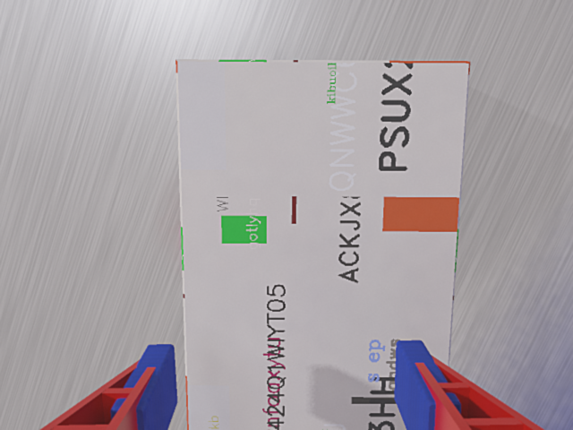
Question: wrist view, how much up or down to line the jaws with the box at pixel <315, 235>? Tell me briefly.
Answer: Around 3 cm up, I think.

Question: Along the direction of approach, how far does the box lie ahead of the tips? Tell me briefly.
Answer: Approximately 3 cm.

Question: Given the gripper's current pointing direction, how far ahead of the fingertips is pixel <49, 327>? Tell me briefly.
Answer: Estimated 7 cm.

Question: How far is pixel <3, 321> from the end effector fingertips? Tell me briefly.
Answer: 14 cm in a straight line.

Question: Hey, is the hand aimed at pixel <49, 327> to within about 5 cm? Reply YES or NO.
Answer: NO.

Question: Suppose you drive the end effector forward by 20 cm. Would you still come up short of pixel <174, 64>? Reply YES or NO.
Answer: NO.

